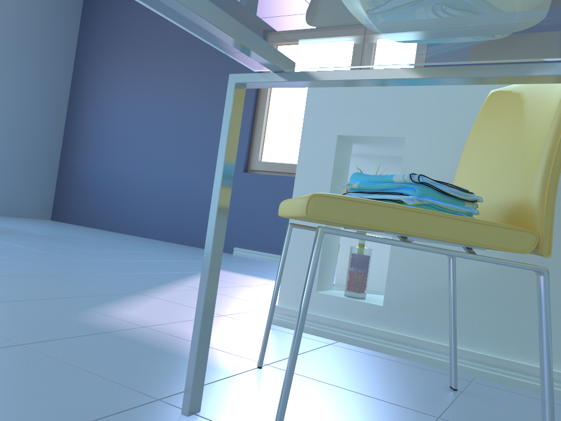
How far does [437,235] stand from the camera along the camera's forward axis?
0.81 meters

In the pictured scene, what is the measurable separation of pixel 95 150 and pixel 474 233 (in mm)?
5176

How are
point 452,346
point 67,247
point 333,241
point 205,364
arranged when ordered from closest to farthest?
point 205,364, point 452,346, point 333,241, point 67,247

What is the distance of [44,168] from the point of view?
556cm

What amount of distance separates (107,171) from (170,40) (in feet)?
4.79

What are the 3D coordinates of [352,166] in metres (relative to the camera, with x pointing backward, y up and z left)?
(-1.95, 0.17, -0.27)

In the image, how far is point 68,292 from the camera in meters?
1.70

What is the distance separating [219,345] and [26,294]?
69cm

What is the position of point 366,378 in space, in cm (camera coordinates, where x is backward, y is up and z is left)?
(-118, -38, -20)

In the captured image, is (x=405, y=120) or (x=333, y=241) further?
(x=333, y=241)

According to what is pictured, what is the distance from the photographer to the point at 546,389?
835 millimetres

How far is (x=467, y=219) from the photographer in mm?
817

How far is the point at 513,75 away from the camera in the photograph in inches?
24.4

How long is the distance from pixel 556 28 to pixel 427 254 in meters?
0.93

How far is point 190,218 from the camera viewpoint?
4.70 metres

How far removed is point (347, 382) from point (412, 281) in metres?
0.43

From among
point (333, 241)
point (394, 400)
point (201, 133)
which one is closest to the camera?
point (394, 400)

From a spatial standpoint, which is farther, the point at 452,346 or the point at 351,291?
the point at 351,291

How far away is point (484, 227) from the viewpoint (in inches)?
32.3

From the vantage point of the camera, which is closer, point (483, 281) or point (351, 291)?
point (483, 281)

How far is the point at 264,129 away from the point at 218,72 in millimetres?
729

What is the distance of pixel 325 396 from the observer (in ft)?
3.32

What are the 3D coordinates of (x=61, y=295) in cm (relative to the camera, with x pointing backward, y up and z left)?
(-163, -27, 70)
